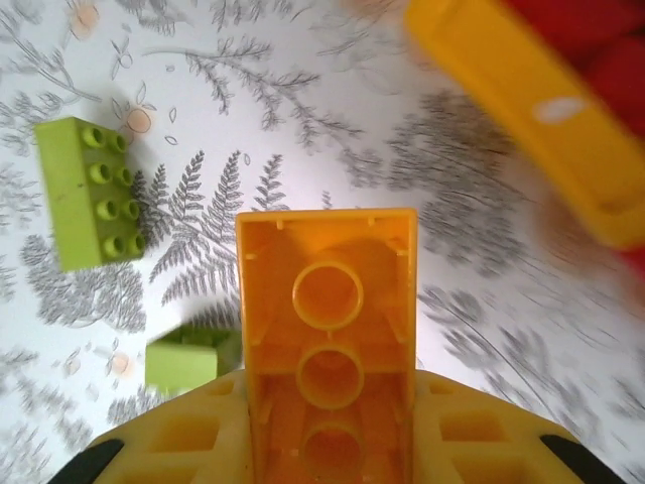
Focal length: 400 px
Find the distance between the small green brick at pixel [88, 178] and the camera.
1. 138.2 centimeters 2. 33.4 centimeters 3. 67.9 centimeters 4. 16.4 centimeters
4

